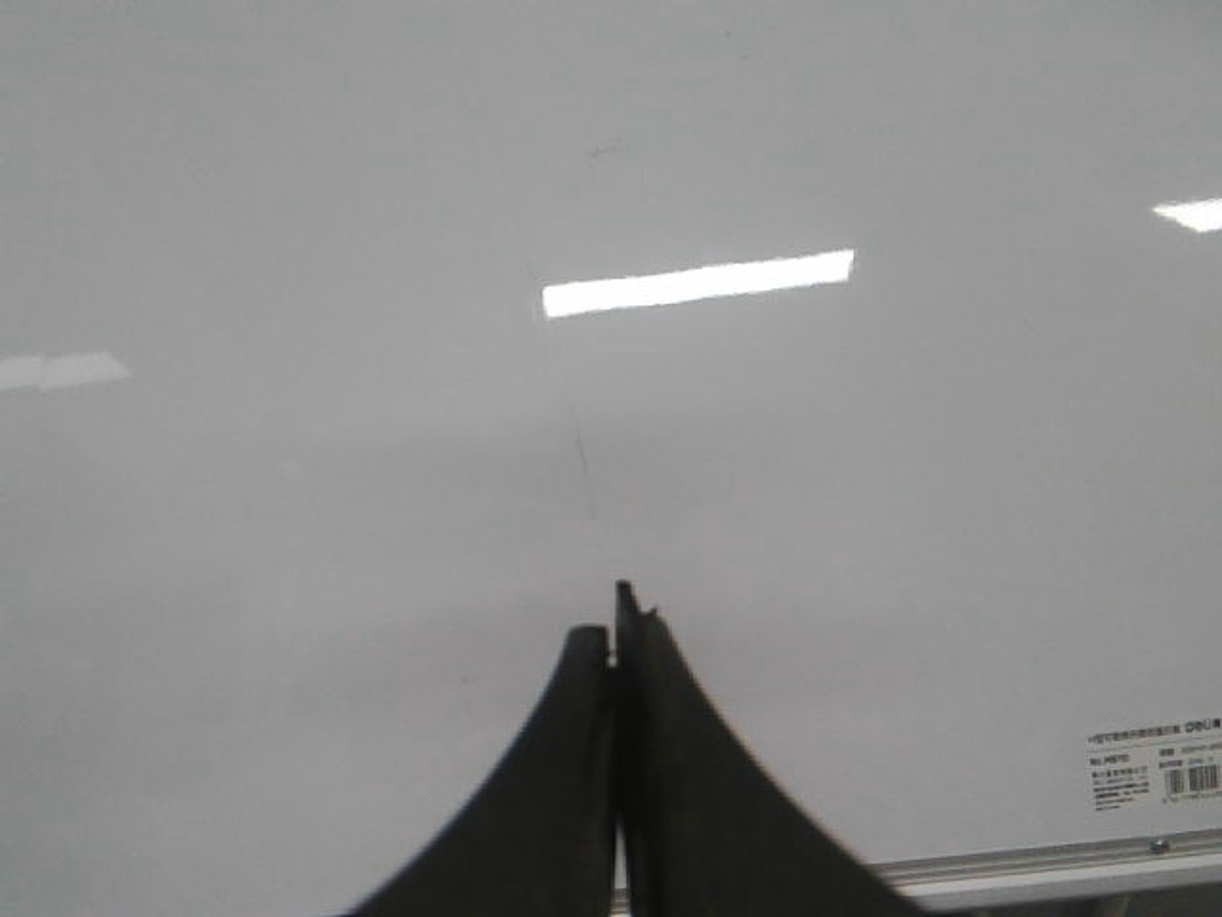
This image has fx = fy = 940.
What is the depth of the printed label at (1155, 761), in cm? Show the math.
Physical size ≈ 2.6 cm
Opposite edges: (1152, 727), (1160, 803)
Apparent size = √((1160 − 1152)² + (803 − 727)²) = 76 px
Distance = focal length × physical size / apparent size = 940 × 2.6 / 76 = 32.2 cm
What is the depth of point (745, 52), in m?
0.30
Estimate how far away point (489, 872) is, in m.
0.07
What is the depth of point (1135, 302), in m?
0.30
